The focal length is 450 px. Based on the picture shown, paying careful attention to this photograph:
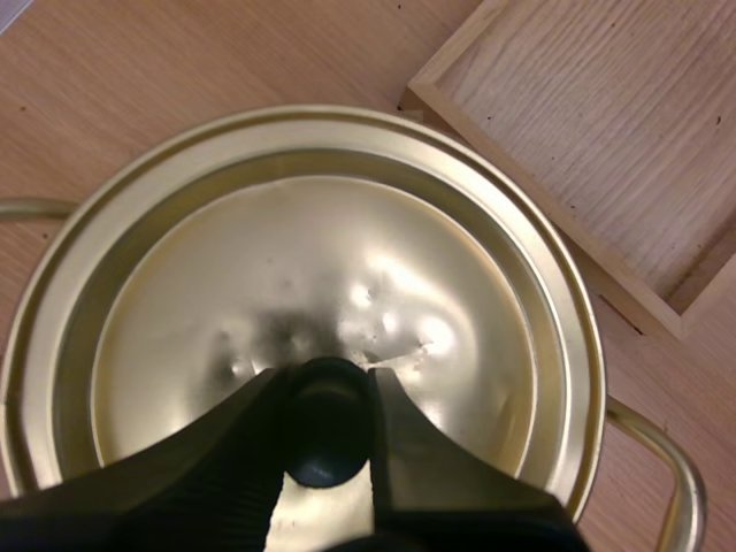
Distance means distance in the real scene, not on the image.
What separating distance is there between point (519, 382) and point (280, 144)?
0.105 metres

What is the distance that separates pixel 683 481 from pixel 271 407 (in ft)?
0.368

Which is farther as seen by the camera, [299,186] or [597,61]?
[597,61]

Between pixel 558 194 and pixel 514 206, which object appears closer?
pixel 514 206

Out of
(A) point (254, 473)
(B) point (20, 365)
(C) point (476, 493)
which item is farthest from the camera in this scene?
(B) point (20, 365)

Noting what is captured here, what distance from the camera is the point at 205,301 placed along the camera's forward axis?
137mm

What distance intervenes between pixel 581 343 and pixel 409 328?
0.173 ft

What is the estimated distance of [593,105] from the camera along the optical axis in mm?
202

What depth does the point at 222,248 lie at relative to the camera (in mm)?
136

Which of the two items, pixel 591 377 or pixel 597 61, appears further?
pixel 597 61

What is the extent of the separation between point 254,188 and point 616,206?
0.532ft

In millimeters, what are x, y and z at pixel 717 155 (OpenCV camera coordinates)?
(159, -55, 206)

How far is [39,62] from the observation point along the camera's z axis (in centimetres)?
19.3

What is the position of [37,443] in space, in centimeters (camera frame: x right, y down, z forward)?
(-9.3, 4.7, 12.1)

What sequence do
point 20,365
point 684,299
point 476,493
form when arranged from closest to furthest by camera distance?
point 476,493 → point 20,365 → point 684,299

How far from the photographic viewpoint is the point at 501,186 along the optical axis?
5.31 inches

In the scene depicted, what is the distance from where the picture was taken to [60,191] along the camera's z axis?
0.194 m

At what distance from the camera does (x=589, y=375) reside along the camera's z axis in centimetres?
13.6

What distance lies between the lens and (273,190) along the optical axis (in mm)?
137

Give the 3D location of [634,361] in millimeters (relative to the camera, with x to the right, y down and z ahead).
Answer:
(125, 43, 214)

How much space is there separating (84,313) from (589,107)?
8.43 inches

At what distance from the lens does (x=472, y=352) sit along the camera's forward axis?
0.143m

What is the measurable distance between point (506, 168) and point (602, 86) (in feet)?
0.219
